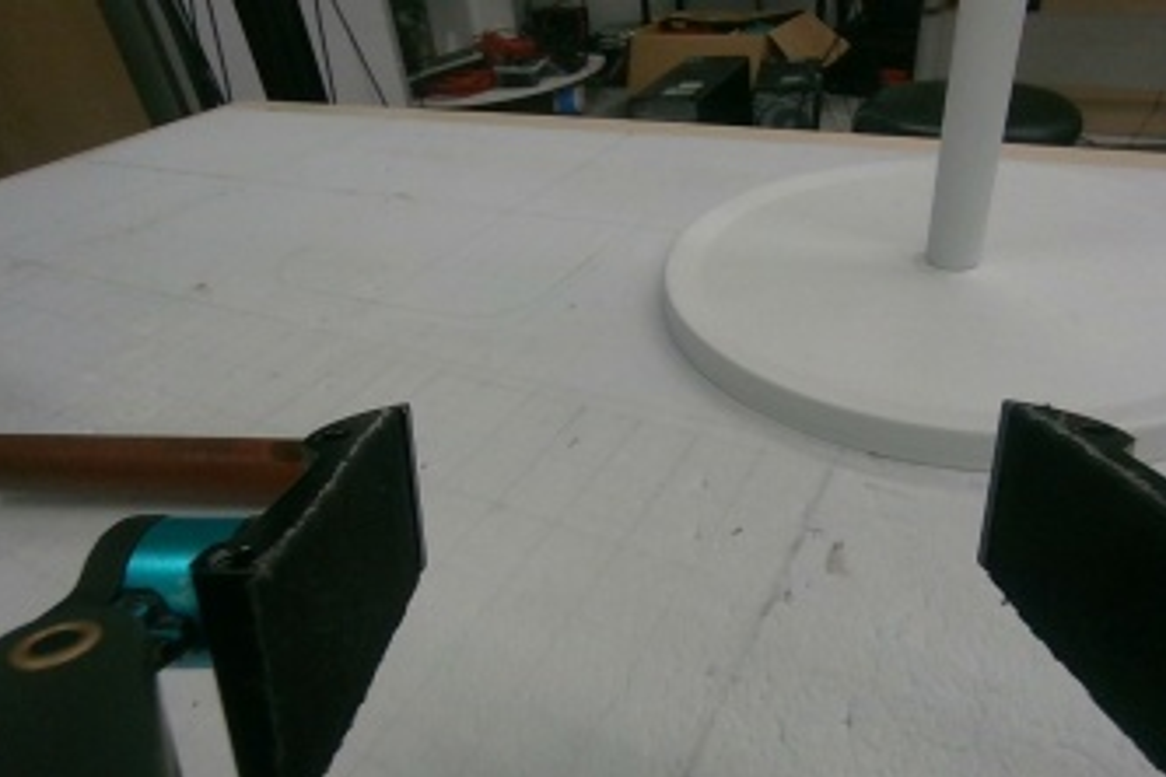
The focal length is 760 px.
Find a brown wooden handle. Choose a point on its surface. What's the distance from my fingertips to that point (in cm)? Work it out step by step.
Where the fingertips would meet: pixel (683, 463), depth ≈ 11.2 cm
Brown wooden handle: pixel (222, 470), depth ≈ 20.5 cm
Ahead = object depth - fingertip depth = 20.5 - 11.2 = 9.3 cm
Right of the fingertips ≈ -11.7 cm
Down from the fingertips ≈ 0.7 cm
Distance = √(ahead² + right² + down²) = √(9.3² + (-11.7)² + 0.7²) = 15.0 cm
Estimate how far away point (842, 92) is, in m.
2.63
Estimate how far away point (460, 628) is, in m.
0.17
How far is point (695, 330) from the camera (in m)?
0.25
